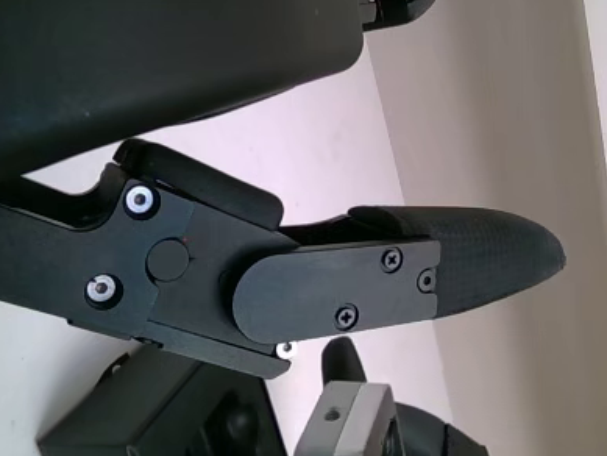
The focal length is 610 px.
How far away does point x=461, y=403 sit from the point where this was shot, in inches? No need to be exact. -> 22 in
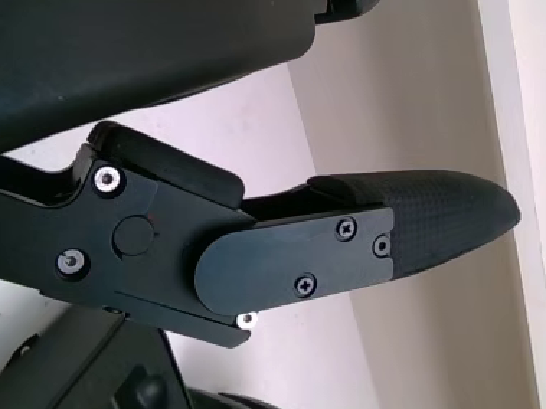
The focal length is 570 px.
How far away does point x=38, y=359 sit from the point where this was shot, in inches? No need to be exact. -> 7 in
